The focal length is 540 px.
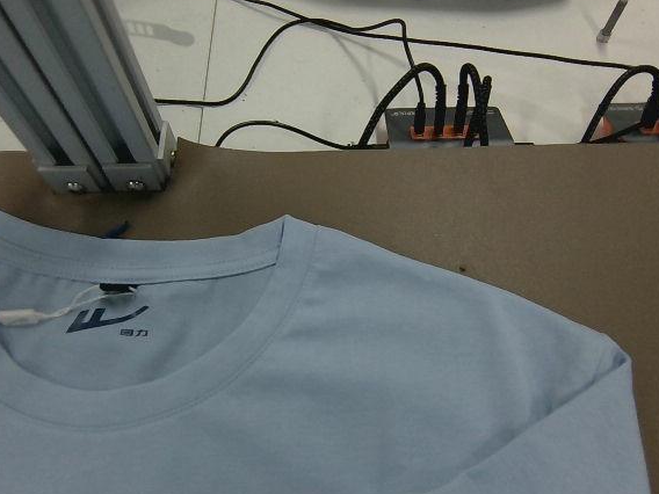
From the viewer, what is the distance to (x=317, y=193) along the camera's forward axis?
0.987ft

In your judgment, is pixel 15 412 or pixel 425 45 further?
pixel 425 45

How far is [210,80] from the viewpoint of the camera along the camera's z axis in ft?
1.632

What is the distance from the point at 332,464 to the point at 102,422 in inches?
4.14

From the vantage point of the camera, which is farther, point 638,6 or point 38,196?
point 638,6

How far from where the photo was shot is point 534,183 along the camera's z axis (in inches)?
11.92

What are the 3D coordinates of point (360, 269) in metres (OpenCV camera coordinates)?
(0.016, 0.012, 0.275)

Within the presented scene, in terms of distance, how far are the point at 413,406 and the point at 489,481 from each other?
0.141 feet

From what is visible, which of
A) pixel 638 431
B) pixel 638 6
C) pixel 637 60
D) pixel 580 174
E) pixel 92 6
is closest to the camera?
pixel 92 6

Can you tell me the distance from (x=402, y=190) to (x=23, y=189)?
21.3 cm

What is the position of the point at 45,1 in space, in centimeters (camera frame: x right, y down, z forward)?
(-10.7, -9.3, 20.2)

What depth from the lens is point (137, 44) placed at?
52.4 cm

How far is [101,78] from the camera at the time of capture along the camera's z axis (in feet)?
0.751

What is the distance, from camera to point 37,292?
0.272m

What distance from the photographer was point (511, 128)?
459 mm

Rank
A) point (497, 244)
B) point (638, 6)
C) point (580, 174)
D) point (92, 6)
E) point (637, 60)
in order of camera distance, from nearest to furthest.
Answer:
point (92, 6)
point (497, 244)
point (580, 174)
point (637, 60)
point (638, 6)

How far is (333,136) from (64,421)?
1.002 feet

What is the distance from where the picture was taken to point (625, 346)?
0.837 ft

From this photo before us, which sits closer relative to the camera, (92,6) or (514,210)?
(92,6)

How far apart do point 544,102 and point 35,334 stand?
430mm

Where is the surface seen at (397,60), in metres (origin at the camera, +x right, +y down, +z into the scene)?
(0.063, -0.174, 0.505)

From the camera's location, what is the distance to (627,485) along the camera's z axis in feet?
0.730
